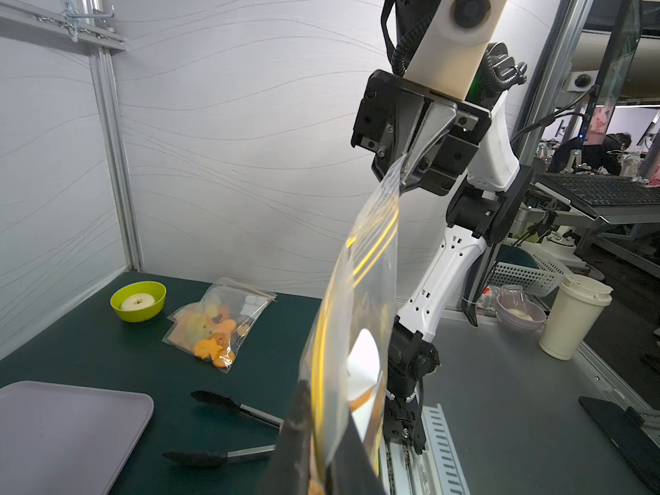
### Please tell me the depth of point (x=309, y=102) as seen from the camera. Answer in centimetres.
It's roughly 64.7 cm from the lens.

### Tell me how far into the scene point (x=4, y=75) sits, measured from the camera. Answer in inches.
Somewhere near 18.2 in.

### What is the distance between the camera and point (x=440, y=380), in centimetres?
60.2 cm.

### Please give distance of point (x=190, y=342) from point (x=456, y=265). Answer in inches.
About 21.8 in.

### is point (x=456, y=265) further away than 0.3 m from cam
yes

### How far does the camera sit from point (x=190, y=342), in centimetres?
The depth is 59.3 cm.

